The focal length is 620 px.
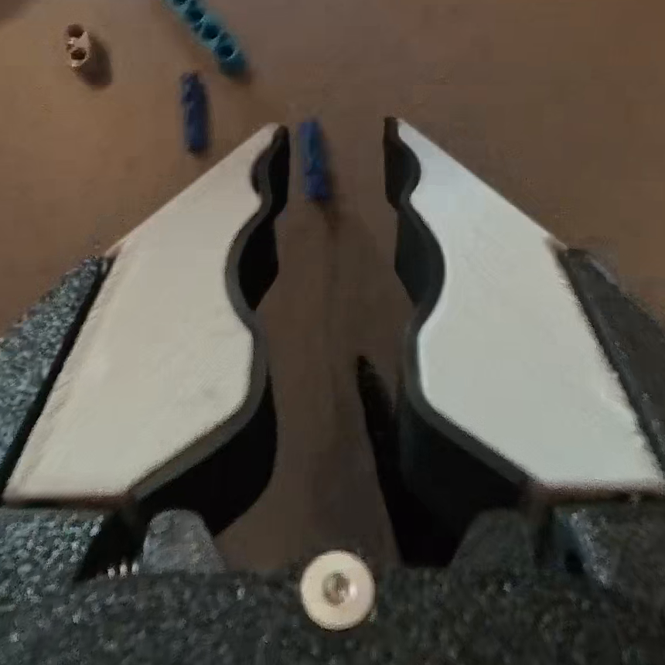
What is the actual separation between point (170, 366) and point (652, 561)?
0.054 metres

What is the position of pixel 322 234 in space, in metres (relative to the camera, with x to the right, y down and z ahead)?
(-0.003, -0.028, 0.168)

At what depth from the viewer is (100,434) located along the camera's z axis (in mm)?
73

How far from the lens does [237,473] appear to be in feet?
0.257

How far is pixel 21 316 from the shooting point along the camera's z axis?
0.562ft

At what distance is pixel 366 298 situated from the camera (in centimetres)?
16.6

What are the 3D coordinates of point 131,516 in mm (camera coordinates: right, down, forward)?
(-20, 17, 69)

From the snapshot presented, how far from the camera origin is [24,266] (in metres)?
0.173

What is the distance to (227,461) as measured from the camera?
7.5 centimetres

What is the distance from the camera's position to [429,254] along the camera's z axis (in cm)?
9.8

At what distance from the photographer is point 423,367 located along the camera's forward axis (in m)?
0.078

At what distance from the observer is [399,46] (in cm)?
17.3

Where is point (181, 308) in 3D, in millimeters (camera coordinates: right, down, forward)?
(-20, -4, 86)
